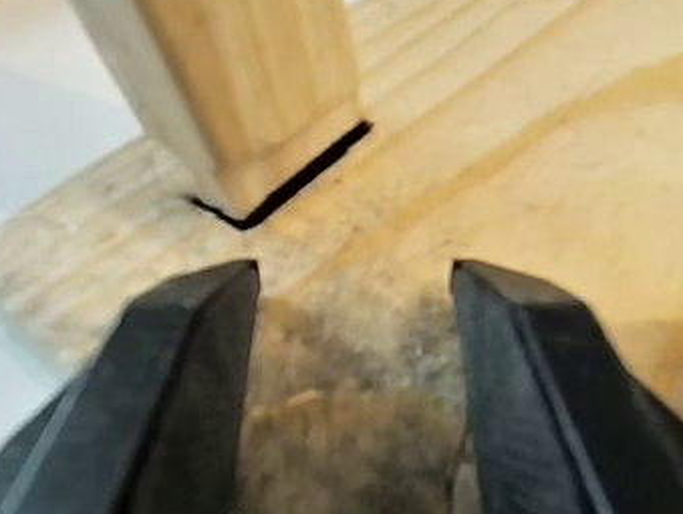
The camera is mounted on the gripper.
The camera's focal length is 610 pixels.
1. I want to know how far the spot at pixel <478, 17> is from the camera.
6.2 inches.
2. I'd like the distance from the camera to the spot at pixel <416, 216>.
4.7 inches.
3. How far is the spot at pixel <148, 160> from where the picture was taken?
5.0 inches.
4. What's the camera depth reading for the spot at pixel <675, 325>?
4.1 inches.
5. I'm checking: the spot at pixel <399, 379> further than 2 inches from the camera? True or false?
True.
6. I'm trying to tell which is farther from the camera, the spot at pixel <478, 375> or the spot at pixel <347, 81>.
The spot at pixel <347, 81>.
